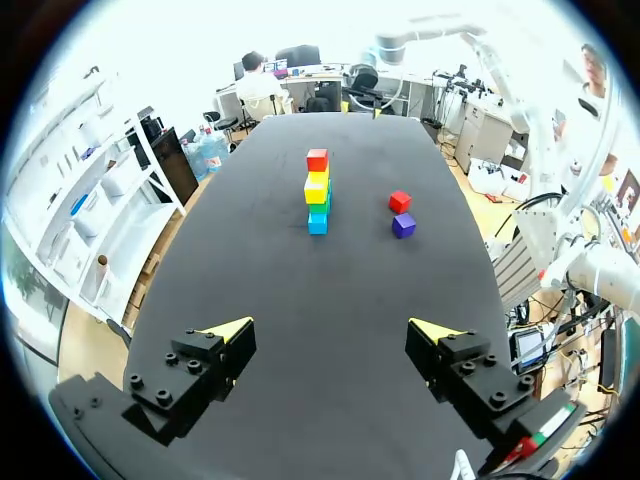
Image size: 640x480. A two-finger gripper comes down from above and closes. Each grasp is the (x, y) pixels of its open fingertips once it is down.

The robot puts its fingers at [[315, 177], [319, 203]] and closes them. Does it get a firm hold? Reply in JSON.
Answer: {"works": false, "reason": "finger_hits_object"}

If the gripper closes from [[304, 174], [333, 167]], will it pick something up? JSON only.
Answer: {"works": true}

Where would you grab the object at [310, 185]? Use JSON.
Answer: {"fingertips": [[299, 172], [335, 174]]}

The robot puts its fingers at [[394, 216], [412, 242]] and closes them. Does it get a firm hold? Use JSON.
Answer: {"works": true}

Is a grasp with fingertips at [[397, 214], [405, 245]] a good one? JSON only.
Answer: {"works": true}

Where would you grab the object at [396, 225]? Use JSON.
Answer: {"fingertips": [[390, 215], [418, 241]]}

